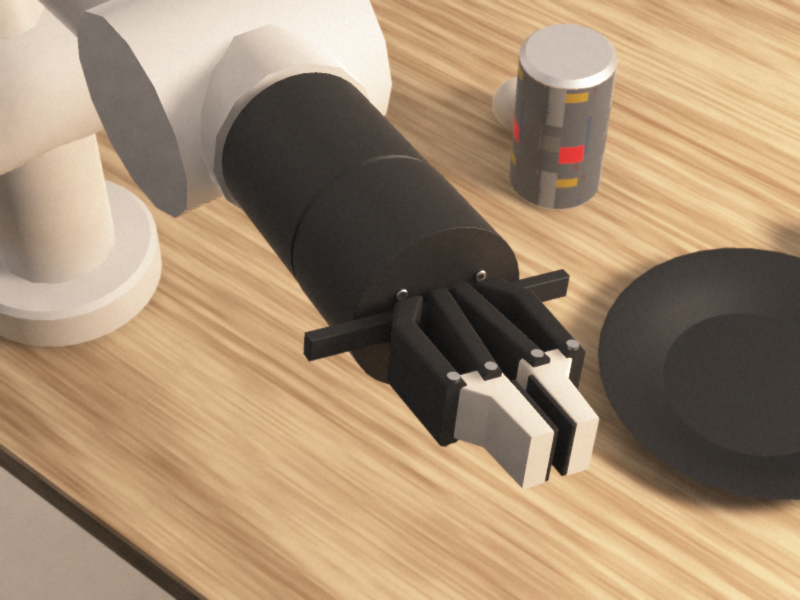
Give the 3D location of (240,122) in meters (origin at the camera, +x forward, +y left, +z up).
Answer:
(0.642, 0.067, 0.075)

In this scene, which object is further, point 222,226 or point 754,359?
point 222,226

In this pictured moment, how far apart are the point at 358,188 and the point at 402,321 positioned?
0.063m

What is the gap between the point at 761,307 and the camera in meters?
1.028

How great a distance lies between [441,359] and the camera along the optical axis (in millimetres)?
535

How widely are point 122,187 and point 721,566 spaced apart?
1.567ft

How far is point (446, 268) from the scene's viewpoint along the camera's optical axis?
57.2cm

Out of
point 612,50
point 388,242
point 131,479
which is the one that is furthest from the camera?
point 612,50

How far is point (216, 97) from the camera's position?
2.149ft

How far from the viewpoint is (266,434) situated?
96.5 cm

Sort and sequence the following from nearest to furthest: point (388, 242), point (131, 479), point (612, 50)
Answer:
1. point (388, 242)
2. point (131, 479)
3. point (612, 50)

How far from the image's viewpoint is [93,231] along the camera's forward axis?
98.9 cm

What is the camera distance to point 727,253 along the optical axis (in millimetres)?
1040

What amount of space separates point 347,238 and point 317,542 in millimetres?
380

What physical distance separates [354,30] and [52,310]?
380 millimetres

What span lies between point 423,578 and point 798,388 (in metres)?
0.280

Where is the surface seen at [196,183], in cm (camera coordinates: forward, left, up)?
(67.8, 9.0, 5.2)

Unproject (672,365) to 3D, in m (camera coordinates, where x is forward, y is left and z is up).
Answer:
(0.997, -0.178, -0.043)

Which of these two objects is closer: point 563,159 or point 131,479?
point 131,479

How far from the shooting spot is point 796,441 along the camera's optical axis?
3.142 ft

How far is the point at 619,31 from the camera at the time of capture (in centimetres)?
122.7

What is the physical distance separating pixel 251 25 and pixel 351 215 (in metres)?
0.139

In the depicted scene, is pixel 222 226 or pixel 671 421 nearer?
pixel 671 421
